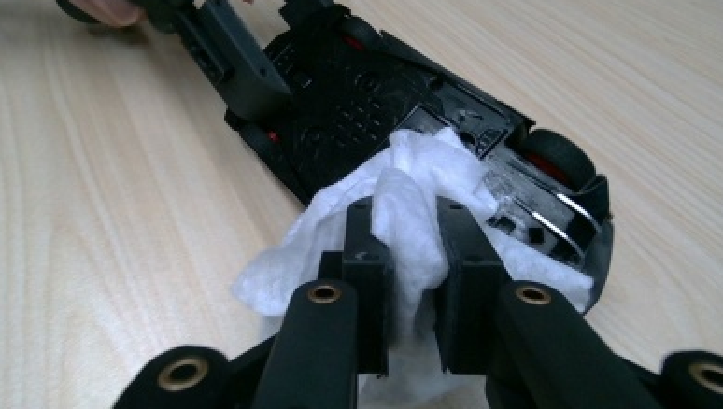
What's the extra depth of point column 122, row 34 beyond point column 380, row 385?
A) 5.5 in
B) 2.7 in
A)
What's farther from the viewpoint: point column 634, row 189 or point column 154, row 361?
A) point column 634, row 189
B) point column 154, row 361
A)
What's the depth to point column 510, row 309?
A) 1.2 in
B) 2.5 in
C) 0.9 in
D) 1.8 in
B)
